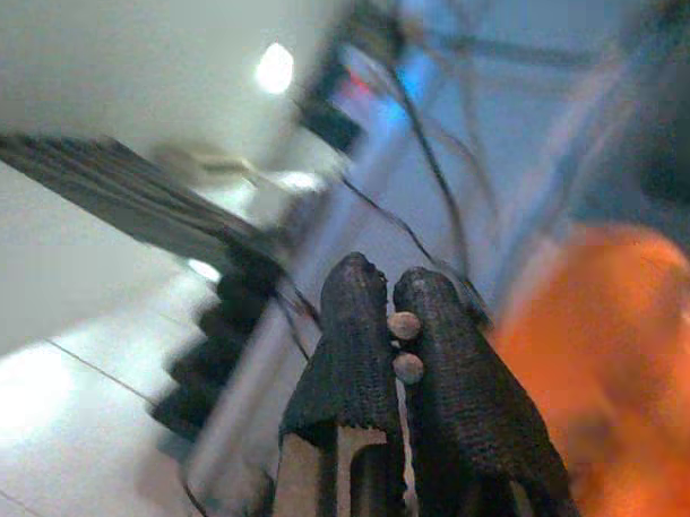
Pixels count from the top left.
From where the picture was taken, pixel <479, 349> is about 7.1 cm away.
The depth of pixel <305, 268> is 57.4 cm.
Of pixel <192, 356> and pixel <448, 265>, the one with the larger depth is pixel <192, 356>.
